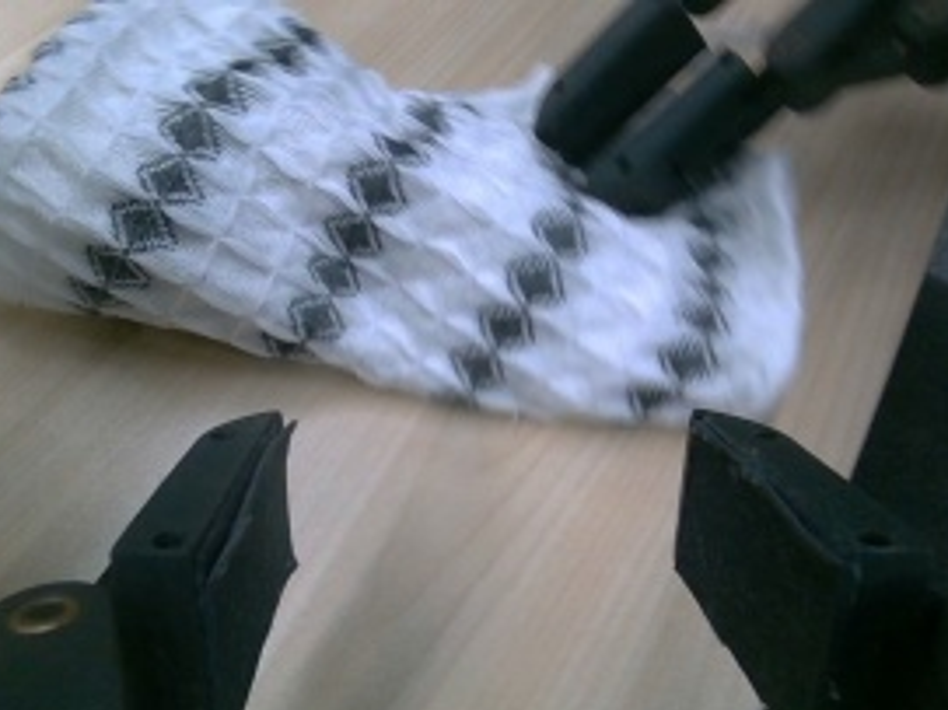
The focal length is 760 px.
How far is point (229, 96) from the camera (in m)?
0.149
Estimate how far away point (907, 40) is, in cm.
13.7
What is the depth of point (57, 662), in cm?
6.0
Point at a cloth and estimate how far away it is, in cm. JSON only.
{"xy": [204, 183], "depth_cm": 14.4}
